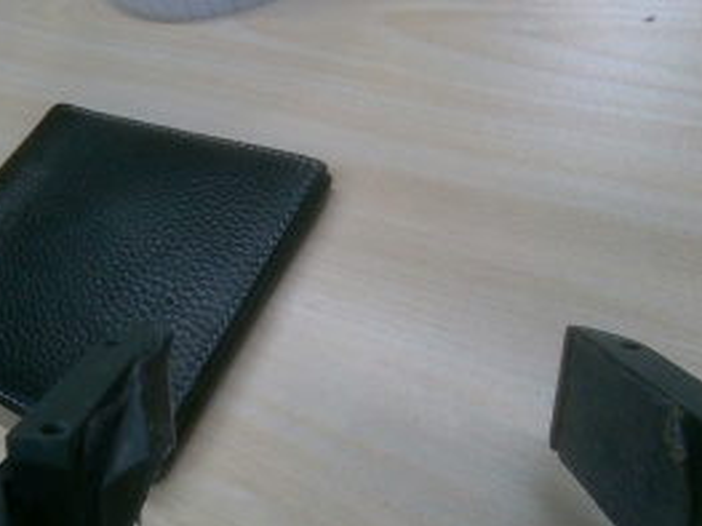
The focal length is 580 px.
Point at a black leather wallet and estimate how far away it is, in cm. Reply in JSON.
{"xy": [134, 220], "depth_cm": 17.8}
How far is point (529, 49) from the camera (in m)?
0.177
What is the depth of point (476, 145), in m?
0.166
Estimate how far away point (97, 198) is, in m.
0.187
